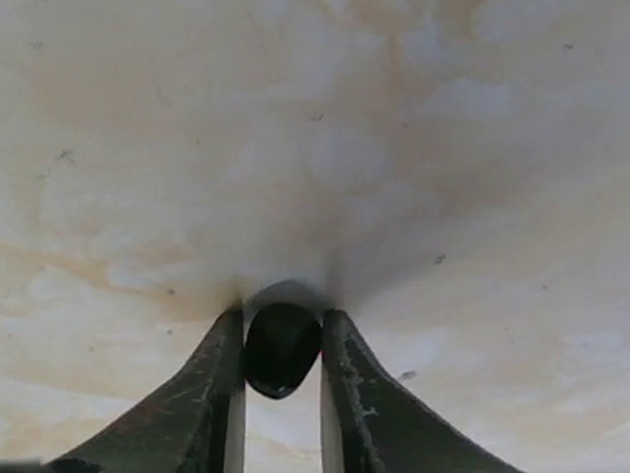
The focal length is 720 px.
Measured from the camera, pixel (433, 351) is 6.5 in away.
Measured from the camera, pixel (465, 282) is 5.7 in away.
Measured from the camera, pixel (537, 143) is 4.6 in away.
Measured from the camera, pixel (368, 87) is 4.2 in away.
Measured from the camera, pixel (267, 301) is 5.7 in away.
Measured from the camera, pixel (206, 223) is 4.9 in away.
